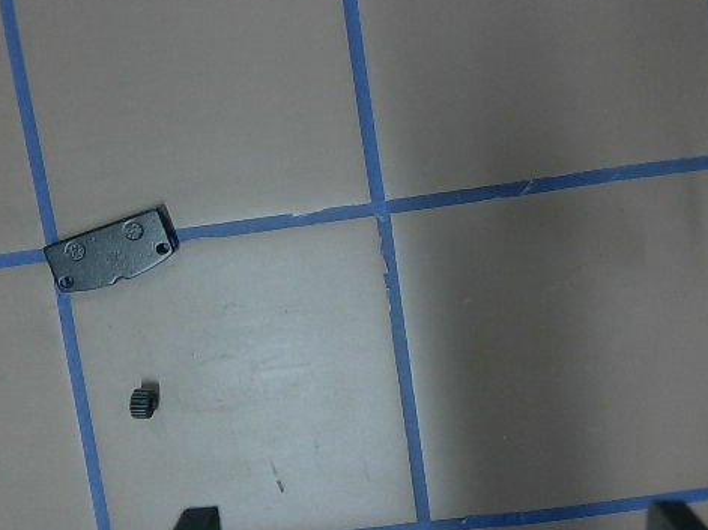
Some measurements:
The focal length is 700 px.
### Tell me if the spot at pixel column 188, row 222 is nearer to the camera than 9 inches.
no

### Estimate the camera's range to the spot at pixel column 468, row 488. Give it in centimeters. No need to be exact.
The spot at pixel column 468, row 488 is at a depth of 51 centimeters.

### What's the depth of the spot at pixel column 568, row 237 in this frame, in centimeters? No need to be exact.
The distance between the lens and the spot at pixel column 568, row 237 is 49 centimeters.

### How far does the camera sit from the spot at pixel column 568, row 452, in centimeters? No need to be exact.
The distance between the lens and the spot at pixel column 568, row 452 is 50 centimeters.

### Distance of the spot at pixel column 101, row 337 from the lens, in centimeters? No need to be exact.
From where the picture was taken, the spot at pixel column 101, row 337 is about 52 centimeters away.

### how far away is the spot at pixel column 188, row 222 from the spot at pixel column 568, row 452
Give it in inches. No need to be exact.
The distance of the spot at pixel column 568, row 452 from the spot at pixel column 188, row 222 is about 13 inches.

